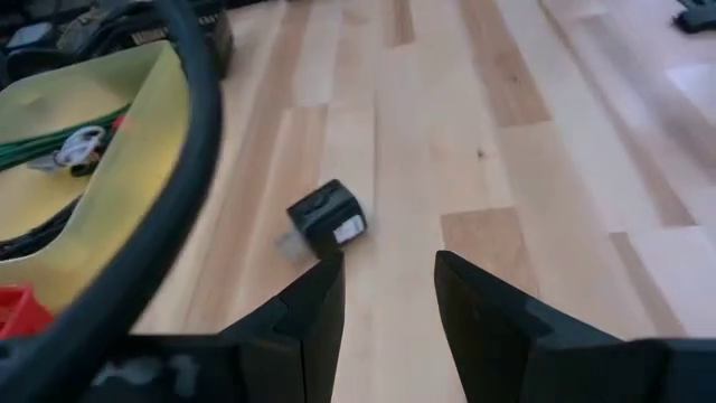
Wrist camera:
Question: Robot, how far forward along the gripper's axis is the small black charger block located at <327, 214> from your fingertips (centimetres)?
Answer: roughly 10.2 centimetres

Question: distance left right from fingers to the small black charger block located at <327, 214> (centimetres)?
Answer: left 3.0 centimetres

